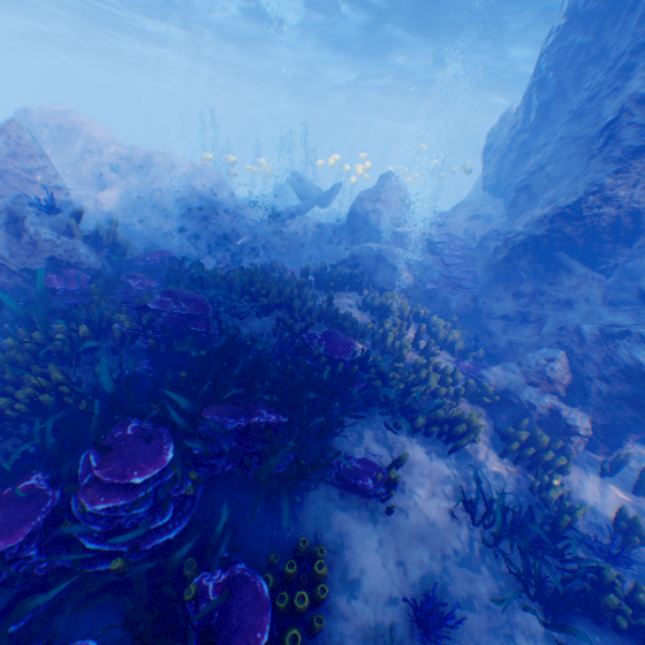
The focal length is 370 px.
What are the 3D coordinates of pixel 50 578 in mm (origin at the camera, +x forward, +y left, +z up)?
(3700, 2835, -2668)

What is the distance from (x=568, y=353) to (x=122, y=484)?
888 cm

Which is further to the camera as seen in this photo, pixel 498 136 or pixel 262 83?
pixel 262 83

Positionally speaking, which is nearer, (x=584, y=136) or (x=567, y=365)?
(x=567, y=365)

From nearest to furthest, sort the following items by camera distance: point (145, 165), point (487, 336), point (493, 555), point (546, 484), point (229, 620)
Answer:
point (229, 620)
point (493, 555)
point (546, 484)
point (487, 336)
point (145, 165)

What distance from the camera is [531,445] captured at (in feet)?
23.3

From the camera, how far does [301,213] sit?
1954 centimetres

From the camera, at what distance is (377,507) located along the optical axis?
5.51 metres

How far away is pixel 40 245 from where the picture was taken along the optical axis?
7192 millimetres

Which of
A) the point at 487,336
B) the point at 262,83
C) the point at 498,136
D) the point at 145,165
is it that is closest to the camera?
the point at 487,336

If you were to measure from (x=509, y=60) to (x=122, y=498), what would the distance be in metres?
30.6

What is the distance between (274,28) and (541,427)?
95.7 feet

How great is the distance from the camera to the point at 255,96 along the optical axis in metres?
55.8

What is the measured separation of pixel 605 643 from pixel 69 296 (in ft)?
32.5

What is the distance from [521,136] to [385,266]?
700cm

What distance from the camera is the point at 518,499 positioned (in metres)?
6.68

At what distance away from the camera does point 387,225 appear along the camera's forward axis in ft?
53.0

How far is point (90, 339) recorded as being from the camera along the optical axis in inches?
244

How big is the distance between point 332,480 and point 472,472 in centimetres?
290

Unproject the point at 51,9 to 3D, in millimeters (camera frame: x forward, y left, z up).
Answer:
(29549, 21433, 24619)

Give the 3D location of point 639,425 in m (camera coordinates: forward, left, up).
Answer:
(7.26, -6.21, -2.03)

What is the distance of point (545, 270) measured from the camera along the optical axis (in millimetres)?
10018

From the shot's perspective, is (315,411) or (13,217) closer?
(315,411)
